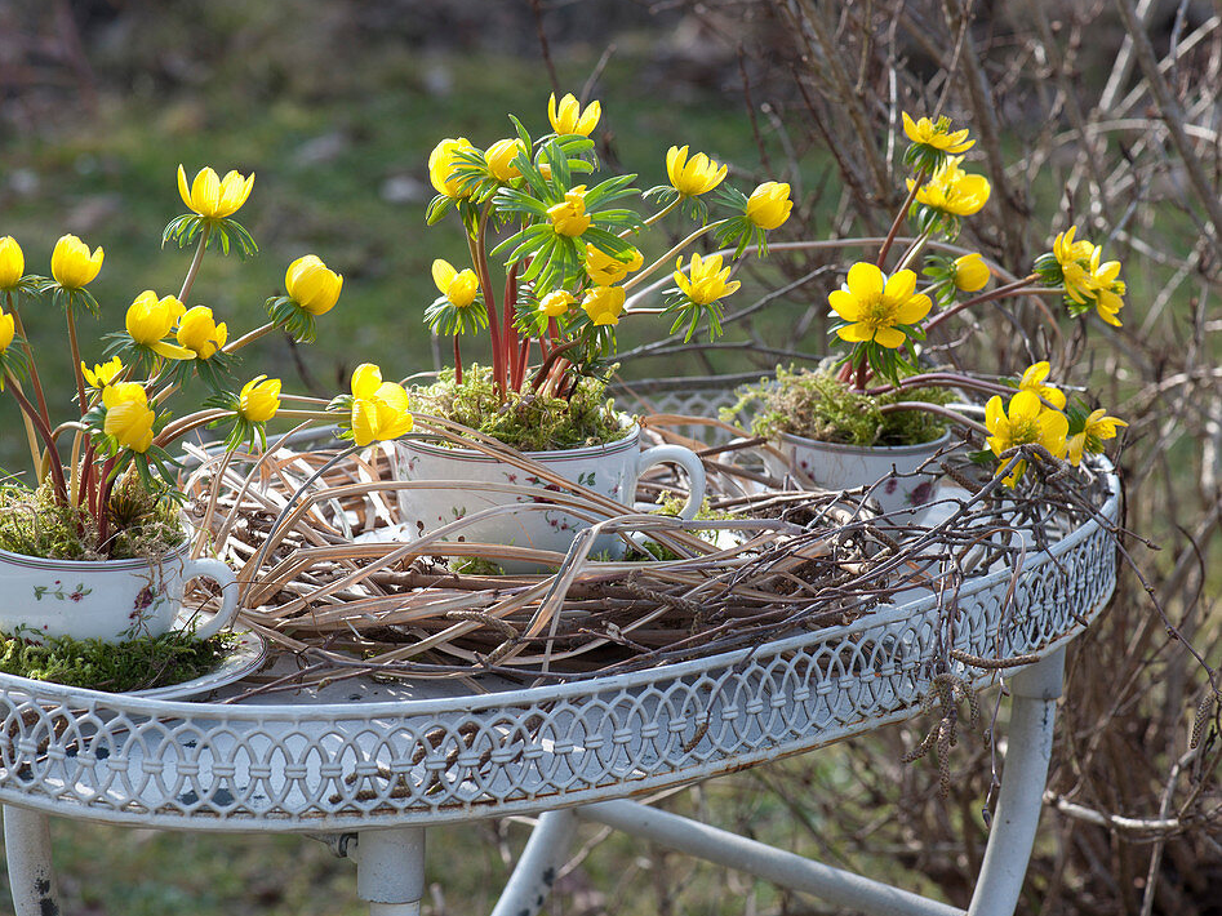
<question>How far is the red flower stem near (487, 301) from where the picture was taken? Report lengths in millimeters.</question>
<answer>1004 millimeters.</answer>
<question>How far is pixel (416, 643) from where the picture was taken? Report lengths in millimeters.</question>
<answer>940 millimeters.</answer>
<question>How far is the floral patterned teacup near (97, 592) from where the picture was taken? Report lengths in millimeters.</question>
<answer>911 millimeters.</answer>
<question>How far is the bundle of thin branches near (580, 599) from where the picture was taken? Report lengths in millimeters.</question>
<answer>959 millimeters.</answer>
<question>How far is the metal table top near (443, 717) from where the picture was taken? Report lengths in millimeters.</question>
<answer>898 millimeters.</answer>
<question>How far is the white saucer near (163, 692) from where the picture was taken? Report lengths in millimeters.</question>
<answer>904 millimeters.</answer>
